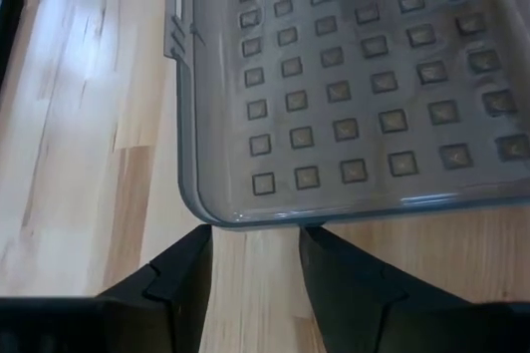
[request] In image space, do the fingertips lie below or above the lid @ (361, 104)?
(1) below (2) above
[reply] (1)
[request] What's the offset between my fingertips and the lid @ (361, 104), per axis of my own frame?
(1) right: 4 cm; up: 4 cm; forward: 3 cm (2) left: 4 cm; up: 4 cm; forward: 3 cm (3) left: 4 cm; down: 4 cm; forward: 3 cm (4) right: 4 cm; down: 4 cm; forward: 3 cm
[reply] (1)
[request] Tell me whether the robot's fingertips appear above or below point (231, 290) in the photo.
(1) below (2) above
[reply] (2)
